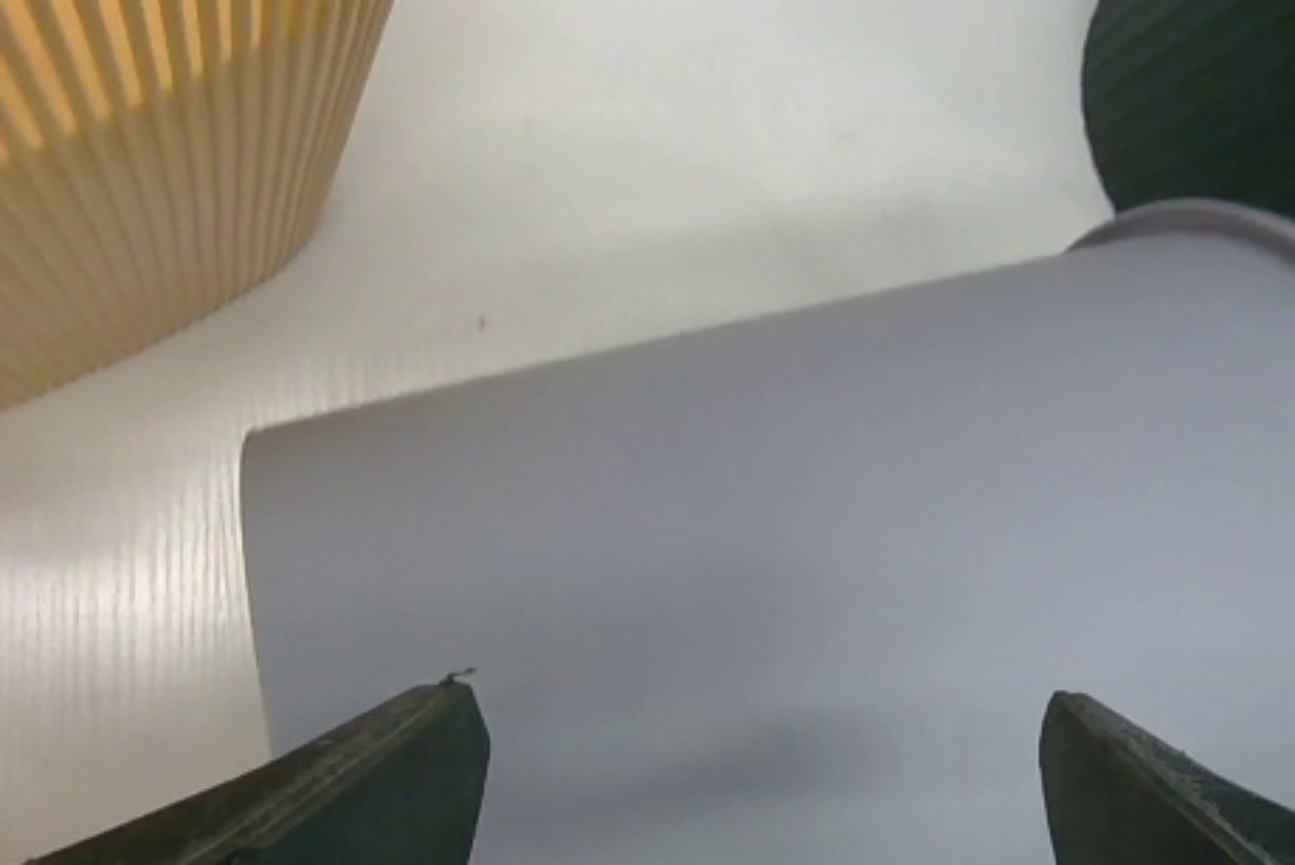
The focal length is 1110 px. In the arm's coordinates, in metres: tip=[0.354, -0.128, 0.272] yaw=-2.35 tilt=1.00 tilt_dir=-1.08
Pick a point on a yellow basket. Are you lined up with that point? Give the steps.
Yellow basket: at (122, 83)
Going straight down, the gripper lands at: (468, 660)
Gap right in the picture: about -0.084 m
Gap up in the picture: about 0.094 m
Picture right, in the arm's axes = (cos(yaw), sin(yaw)) = (cos(-2.35), sin(-2.35)) = (-0.703, -0.711)
Picture up, in the arm's axes = (-sin(yaw), cos(yaw)) = (0.711, -0.703)
Move = gap right * picture right + gap up * picture up = -0.084 * (-0.703, -0.711) + 0.094 * (0.711, -0.703) = (0.126, -0.006) m
New position = tip + move = (0.354, -0.128) + (0.126, -0.006) = (0.480, -0.134) m
Distance to move = sqrt(0.126^2 + (-0.006)^2) = 0.126 m
Lined up (within 0.02 m)? 0.126 >= 0.02, so no
